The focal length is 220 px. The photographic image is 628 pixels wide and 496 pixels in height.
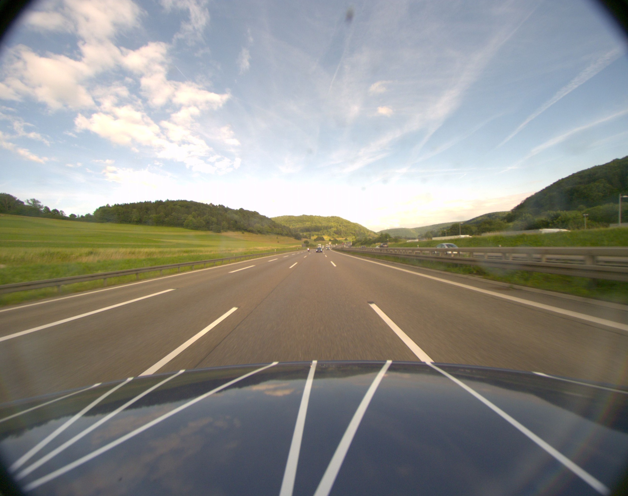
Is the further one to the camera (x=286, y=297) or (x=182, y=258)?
(x=182, y=258)

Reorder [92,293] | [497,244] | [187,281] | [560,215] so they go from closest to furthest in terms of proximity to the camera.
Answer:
[92,293] → [187,281] → [497,244] → [560,215]

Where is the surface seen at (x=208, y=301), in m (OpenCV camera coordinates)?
(-3.53, 1.67, 7.30)

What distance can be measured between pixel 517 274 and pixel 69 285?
57.4ft

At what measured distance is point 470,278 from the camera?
9.34 meters

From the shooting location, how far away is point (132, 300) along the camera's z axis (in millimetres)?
8007

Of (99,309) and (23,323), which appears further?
(99,309)

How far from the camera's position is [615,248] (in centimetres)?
1811

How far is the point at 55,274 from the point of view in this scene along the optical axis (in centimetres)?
1445

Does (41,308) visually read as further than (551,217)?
No

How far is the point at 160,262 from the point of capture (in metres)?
24.0

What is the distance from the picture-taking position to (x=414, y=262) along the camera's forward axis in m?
16.1

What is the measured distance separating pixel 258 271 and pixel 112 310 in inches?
385

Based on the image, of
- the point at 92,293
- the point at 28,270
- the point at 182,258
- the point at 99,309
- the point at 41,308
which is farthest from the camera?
the point at 182,258

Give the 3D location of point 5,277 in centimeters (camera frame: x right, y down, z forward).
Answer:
(-1729, 152, 1233)

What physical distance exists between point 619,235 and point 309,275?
30.6 metres

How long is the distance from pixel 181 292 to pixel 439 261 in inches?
495

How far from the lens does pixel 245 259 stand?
33103 millimetres

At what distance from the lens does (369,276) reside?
11.9m

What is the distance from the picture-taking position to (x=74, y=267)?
15844mm

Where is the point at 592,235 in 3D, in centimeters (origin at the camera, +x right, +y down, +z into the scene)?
(2906, -160, 2311)

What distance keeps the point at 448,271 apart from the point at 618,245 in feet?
74.4

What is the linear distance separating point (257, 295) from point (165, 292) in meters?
4.39
